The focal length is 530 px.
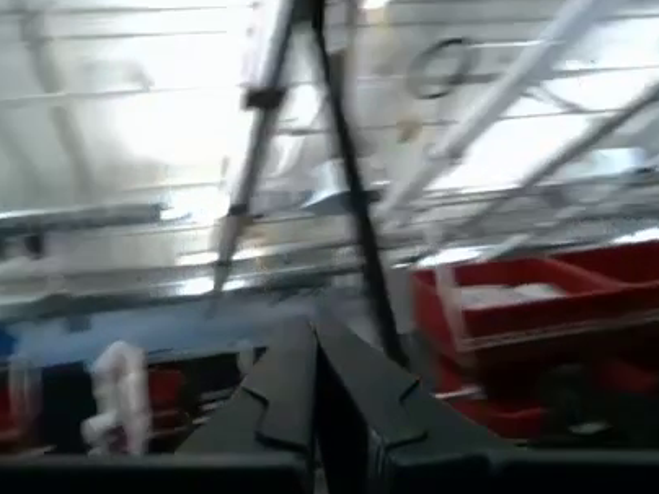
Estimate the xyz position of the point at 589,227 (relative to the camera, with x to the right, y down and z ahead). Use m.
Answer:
(1.973, -0.149, 4.353)

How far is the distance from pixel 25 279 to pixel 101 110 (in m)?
2.03

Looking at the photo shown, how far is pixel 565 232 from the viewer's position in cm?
436.9

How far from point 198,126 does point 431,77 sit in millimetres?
1408

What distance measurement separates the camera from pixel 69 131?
2.98m

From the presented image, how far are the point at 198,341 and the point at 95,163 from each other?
1757 mm

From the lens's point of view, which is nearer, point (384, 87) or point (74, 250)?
point (384, 87)

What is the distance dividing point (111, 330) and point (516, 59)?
11.523 feet

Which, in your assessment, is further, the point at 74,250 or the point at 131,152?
the point at 74,250

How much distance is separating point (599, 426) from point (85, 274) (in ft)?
14.13

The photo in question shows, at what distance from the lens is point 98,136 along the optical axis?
121.89 inches

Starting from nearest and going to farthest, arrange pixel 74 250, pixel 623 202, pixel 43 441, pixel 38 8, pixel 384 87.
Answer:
pixel 38 8
pixel 384 87
pixel 43 441
pixel 74 250
pixel 623 202

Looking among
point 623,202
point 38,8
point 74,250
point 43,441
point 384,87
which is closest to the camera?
point 38,8

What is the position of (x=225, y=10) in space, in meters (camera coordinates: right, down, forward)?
(-0.508, -1.155, 2.540)

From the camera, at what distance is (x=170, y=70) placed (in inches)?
109.72

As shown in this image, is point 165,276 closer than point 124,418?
No

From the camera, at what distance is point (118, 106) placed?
292.7 centimetres

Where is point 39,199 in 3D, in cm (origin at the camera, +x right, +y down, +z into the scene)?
(-206.4, -34.1, 352.6)

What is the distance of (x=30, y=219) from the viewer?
11.871ft

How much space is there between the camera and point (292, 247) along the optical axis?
4.58m

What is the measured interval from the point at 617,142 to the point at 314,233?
2.27m

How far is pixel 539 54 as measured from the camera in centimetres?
301.9

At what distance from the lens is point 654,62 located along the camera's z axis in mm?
3416
